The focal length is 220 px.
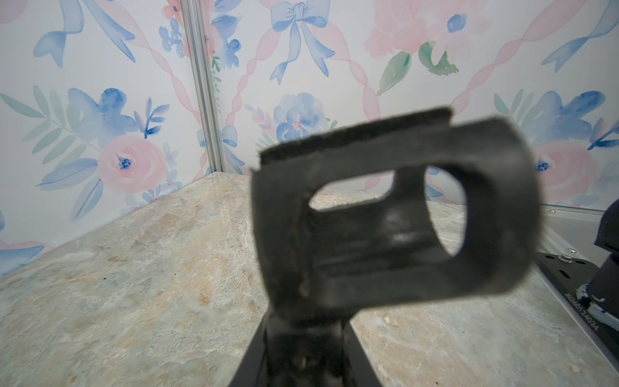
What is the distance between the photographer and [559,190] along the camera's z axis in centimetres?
46.0

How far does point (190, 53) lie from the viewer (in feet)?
1.91

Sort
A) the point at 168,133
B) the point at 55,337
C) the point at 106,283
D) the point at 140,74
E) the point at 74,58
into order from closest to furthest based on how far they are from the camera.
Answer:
the point at 55,337
the point at 106,283
the point at 74,58
the point at 140,74
the point at 168,133

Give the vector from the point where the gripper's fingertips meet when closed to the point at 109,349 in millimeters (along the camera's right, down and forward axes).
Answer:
(-200, 95, 124)

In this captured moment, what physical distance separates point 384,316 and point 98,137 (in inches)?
22.45

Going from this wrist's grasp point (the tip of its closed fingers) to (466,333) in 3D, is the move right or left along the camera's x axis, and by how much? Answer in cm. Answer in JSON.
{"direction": "right", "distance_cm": 17.3}

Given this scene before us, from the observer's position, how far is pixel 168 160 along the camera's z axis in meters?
0.56

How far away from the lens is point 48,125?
1.154 ft

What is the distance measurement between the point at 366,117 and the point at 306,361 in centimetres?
53.0

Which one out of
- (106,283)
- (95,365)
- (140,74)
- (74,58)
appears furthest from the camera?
(140,74)

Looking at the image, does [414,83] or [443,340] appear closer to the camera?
[443,340]

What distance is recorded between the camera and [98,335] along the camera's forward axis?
0.23 m

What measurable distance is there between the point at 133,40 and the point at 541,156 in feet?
2.88

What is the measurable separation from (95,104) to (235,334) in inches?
18.52

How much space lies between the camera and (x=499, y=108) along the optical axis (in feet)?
1.43

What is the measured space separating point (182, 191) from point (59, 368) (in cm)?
38.6

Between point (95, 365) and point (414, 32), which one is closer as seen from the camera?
point (95, 365)

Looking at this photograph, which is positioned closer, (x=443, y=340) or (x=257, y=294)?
(x=443, y=340)

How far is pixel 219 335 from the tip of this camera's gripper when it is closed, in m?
0.19

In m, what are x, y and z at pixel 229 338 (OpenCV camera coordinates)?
(-0.081, 0.141, 0.230)

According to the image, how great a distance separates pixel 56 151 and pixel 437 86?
716 millimetres

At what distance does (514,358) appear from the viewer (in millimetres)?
211

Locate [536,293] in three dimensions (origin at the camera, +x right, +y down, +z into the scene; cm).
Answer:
(29.8, 11.7, 27.7)

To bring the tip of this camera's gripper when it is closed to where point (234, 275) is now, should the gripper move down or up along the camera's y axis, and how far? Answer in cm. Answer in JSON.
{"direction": "down", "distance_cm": 5.3}

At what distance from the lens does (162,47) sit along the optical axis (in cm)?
51.3

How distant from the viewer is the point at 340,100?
52.5 centimetres

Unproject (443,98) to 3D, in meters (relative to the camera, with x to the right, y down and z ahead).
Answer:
(0.292, -0.195, 0.457)
